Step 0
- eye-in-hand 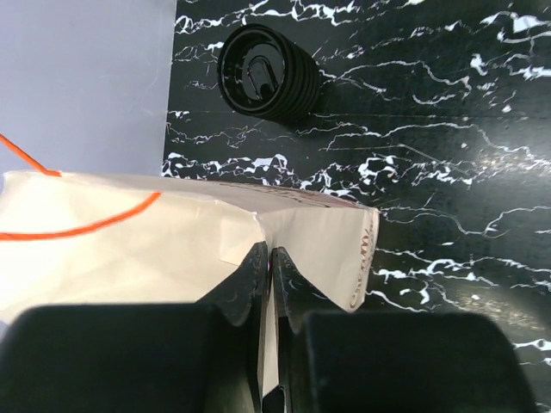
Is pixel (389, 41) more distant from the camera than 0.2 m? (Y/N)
Y.
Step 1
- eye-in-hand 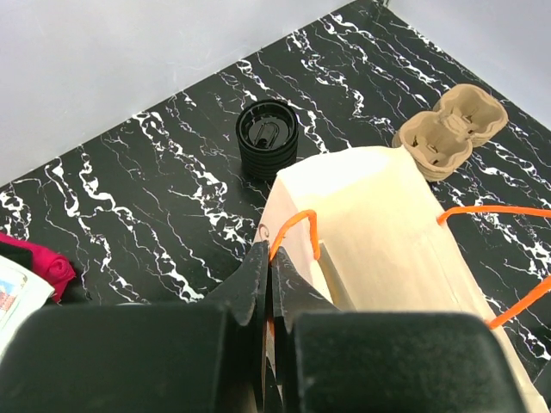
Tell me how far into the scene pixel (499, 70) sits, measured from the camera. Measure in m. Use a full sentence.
The range from the camera to pixel (499, 70) is 0.687 m.
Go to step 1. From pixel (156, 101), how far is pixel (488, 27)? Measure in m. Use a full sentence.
Pixel (488, 27) lies at a distance from pixel (156, 101) of about 0.667 m.
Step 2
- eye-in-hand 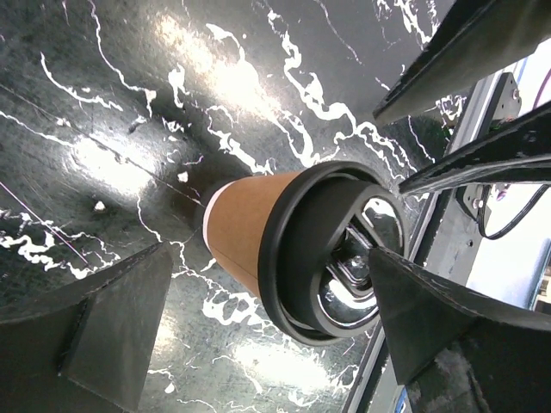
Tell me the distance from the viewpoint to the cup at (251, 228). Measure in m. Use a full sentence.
In camera coordinates, the cup at (251, 228) has a depth of 0.152 m.
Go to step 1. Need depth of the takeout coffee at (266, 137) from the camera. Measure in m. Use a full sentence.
Looking through the camera, the takeout coffee at (266, 137) is about 0.487 m away.
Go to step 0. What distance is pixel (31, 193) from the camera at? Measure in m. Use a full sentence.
In camera coordinates, pixel (31, 193) has a depth of 0.225 m.
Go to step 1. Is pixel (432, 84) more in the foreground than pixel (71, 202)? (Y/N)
N.
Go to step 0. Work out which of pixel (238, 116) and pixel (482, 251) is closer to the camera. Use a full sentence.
Checking pixel (238, 116) against pixel (482, 251), the one with less depth is pixel (482, 251).
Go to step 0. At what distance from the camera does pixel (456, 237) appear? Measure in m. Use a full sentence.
Measured from the camera, pixel (456, 237) is 0.347 m away.
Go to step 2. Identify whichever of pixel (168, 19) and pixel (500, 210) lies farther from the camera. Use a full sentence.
Of pixel (168, 19) and pixel (500, 210), the one farther from the camera is pixel (500, 210).
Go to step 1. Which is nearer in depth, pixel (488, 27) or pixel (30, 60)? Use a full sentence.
Between pixel (488, 27) and pixel (30, 60), the one closer to the camera is pixel (30, 60).
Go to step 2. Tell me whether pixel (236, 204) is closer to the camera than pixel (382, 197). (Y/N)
N.
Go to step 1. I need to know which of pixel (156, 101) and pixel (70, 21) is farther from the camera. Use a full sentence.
For pixel (156, 101) versus pixel (70, 21), the deeper object is pixel (156, 101).
